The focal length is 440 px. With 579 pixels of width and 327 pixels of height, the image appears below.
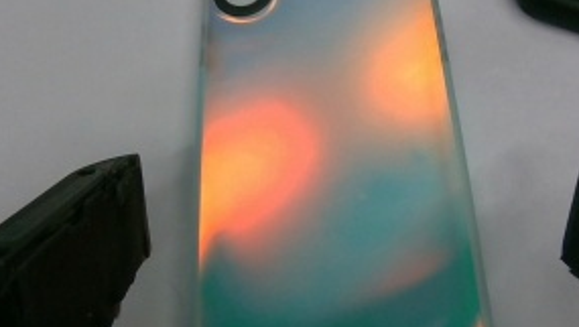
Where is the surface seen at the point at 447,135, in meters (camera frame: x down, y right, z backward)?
(-0.008, 0.047, -0.128)

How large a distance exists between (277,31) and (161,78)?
0.132ft

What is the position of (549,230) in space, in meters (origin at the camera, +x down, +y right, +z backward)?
(0.019, 0.073, -0.119)

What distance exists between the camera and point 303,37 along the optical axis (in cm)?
14.3

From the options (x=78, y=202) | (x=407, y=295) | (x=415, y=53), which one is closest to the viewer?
(x=78, y=202)

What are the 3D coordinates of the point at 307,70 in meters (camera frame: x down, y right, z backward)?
(-0.029, 0.006, -0.139)

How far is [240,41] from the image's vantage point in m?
0.144

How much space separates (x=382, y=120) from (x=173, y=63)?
0.070 metres

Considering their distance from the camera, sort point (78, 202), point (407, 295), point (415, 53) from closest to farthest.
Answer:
point (78, 202) → point (407, 295) → point (415, 53)

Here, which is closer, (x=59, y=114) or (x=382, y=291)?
(x=382, y=291)

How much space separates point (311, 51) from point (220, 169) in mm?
47

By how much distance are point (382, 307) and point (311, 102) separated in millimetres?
63

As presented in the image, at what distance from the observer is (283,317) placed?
11.7 centimetres

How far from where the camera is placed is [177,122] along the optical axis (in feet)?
0.455

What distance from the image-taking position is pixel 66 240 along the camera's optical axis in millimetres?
69

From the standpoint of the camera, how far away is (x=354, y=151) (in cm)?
12.9

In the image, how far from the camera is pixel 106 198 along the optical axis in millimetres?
80

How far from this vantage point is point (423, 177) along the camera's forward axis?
0.125 m

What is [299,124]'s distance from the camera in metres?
0.134

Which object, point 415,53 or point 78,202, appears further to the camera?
point 415,53

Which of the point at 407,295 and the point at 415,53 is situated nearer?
the point at 407,295

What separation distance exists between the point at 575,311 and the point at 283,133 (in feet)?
0.307

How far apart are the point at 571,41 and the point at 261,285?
12.4 centimetres
